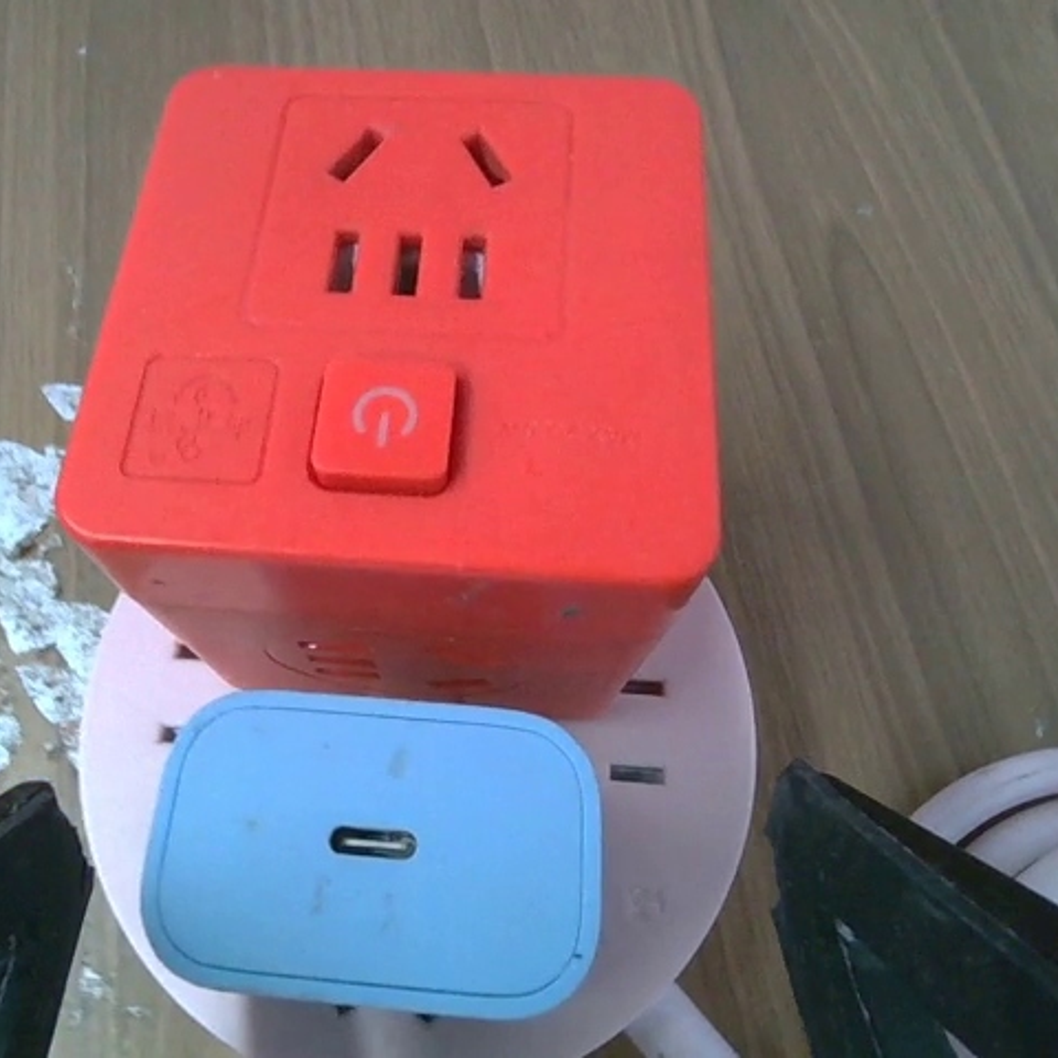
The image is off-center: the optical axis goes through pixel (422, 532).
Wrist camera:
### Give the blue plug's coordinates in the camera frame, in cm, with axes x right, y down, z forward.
(-0.5, 3.0, 8.2)

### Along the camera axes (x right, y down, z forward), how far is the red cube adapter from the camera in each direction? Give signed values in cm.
(-0.1, -1.7, 8.0)

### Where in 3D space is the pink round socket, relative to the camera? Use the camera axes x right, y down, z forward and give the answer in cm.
(3.9, 3.4, 12.2)

